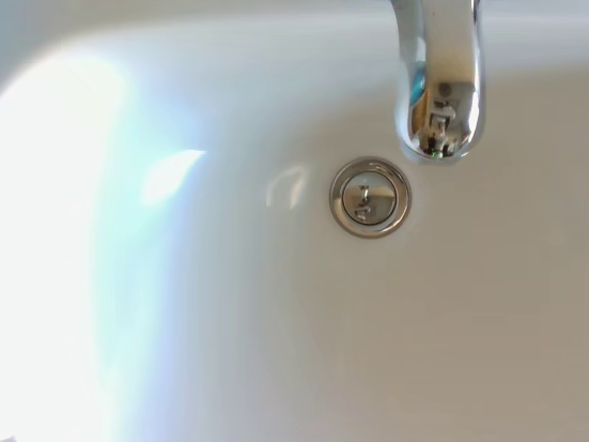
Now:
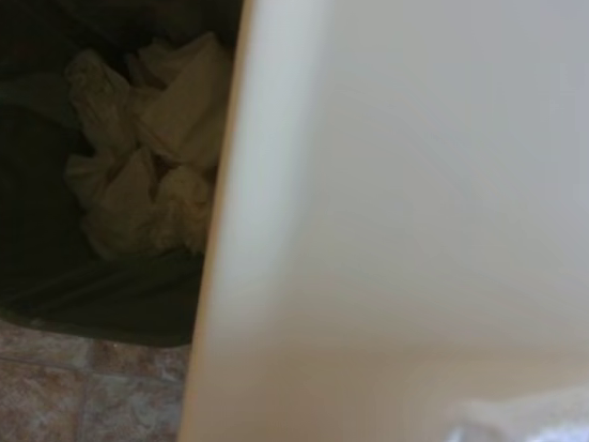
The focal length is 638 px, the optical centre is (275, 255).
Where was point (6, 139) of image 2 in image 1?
out of view
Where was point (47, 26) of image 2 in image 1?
out of view
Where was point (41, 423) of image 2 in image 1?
out of view
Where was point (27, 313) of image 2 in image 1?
out of view
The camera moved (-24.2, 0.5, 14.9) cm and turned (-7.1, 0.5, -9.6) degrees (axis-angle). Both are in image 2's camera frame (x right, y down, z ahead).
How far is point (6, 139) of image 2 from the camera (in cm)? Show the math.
Match in image 1: out of view, so can't triangulate
Depth by eye ~ 62.9 cm
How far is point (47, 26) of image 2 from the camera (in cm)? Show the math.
Match in image 1: out of view, so can't triangulate
Depth by eye ~ 65.9 cm
